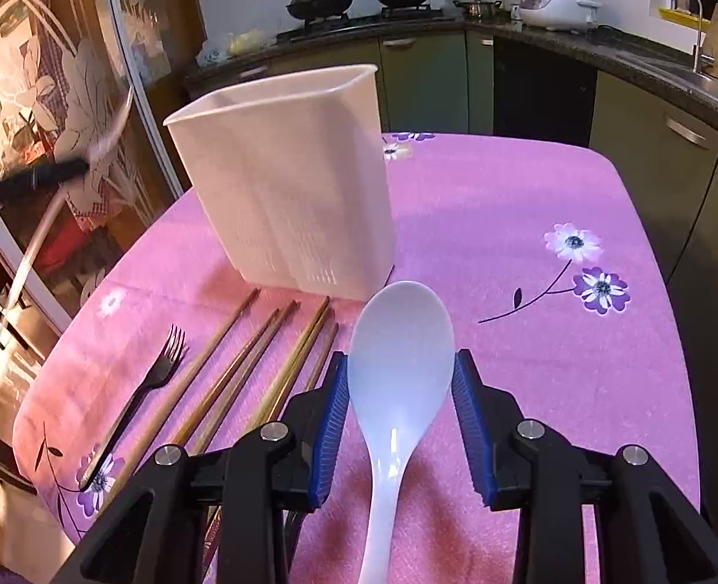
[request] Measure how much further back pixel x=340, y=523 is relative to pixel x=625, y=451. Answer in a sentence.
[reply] It's 10.6 cm farther away.
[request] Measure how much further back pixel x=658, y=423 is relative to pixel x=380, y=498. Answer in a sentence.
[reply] It's 4.7 cm farther away.
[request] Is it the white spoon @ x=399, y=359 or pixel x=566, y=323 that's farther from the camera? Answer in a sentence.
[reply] Pixel x=566, y=323 is the more distant one.
